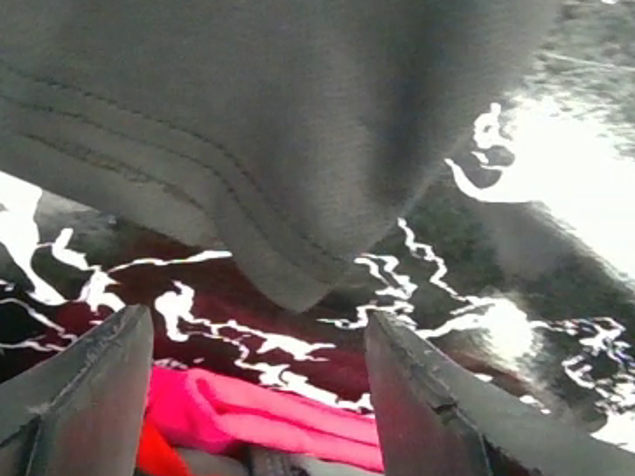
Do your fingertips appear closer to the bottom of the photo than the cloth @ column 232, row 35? Yes.
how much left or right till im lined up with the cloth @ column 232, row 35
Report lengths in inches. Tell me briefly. Maybe 0.2in left.
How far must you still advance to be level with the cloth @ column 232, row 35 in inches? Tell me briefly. Roughly 1.6in ahead of the tips.
